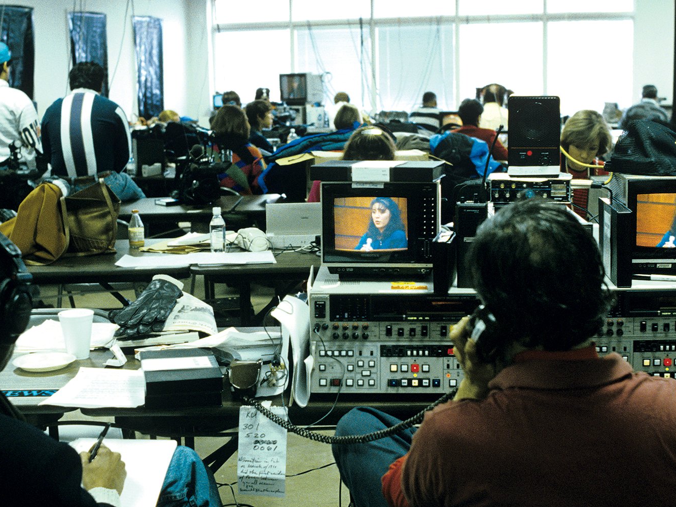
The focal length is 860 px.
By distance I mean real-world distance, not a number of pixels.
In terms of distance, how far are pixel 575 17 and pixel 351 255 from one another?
12867 millimetres

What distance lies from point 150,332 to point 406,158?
5.35 feet

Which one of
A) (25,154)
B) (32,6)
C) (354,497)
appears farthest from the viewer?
(32,6)

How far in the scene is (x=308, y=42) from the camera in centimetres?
1533

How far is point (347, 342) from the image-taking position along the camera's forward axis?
2.21m

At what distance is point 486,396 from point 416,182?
126cm

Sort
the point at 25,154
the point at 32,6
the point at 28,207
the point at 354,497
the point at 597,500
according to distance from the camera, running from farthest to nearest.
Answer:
the point at 32,6, the point at 25,154, the point at 28,207, the point at 354,497, the point at 597,500

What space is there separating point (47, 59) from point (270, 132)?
3.45 metres

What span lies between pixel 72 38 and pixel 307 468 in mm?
9884

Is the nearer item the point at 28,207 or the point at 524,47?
the point at 28,207

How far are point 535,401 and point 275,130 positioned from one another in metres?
9.28

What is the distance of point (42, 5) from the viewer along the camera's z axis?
11.3 metres

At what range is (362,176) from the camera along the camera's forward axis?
2507 mm

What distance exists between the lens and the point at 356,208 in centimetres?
253

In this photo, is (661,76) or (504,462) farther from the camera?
(661,76)

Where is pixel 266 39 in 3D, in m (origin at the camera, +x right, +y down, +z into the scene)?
(-1.29, -3.88, 15.54)

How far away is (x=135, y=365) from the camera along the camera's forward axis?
236cm

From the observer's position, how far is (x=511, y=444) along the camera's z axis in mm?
1225

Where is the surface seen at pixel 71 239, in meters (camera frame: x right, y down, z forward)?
(-1.15, -0.06, 3.71)

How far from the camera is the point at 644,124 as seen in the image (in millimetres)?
2535

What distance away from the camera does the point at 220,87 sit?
624 inches

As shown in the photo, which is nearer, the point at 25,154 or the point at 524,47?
the point at 25,154

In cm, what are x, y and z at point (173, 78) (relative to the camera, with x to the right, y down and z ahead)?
(-289, -308, 1507)
